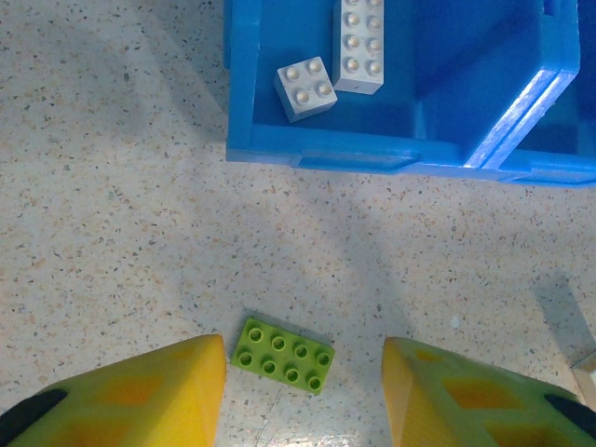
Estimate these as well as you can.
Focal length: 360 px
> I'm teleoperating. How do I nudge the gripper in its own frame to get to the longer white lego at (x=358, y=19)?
right by 3.6 cm, up by 8.5 cm and forward by 21.2 cm
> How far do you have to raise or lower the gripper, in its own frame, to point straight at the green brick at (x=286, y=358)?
down by 11.2 cm
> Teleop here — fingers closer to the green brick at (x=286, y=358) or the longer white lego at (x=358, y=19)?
the green brick
